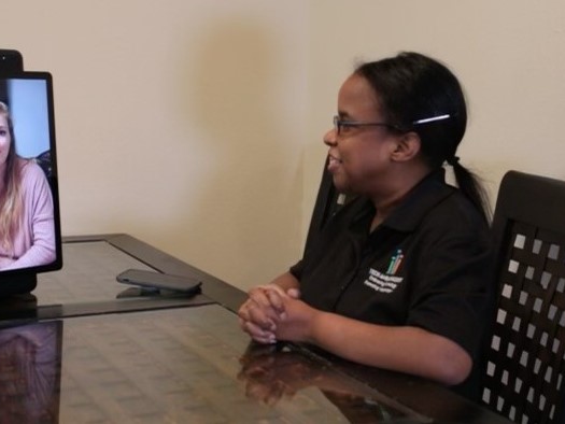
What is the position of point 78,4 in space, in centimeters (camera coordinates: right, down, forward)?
(-48, -49, 212)

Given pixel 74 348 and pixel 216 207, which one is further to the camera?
pixel 216 207

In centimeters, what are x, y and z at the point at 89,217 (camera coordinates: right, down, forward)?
(-48, 1, 222)

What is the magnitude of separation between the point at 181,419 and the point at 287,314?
11.6 inches

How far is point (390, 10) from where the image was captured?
6.83ft

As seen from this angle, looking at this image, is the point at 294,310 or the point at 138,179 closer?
the point at 294,310

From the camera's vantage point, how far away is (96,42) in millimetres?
2153

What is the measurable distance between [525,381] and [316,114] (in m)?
1.26

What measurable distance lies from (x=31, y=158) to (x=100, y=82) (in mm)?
805

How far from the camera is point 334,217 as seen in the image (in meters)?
1.55

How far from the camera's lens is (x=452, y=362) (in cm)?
113

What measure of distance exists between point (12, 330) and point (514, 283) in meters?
0.74

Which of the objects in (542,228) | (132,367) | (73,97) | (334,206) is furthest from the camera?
(73,97)

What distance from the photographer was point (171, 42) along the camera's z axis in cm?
224

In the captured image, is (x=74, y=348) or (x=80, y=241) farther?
(x=80, y=241)

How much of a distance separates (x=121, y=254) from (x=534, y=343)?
2.92 feet

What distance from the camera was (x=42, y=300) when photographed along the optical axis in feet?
4.70

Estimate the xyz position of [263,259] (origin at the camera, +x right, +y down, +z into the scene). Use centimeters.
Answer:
(-5, 13, 248)

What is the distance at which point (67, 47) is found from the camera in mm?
2120

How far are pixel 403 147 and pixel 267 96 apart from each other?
106 centimetres

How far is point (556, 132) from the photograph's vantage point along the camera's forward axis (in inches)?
63.2

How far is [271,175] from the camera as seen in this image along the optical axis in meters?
2.43

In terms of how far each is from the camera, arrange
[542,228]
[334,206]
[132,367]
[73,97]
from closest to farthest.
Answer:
[132,367] → [542,228] → [334,206] → [73,97]
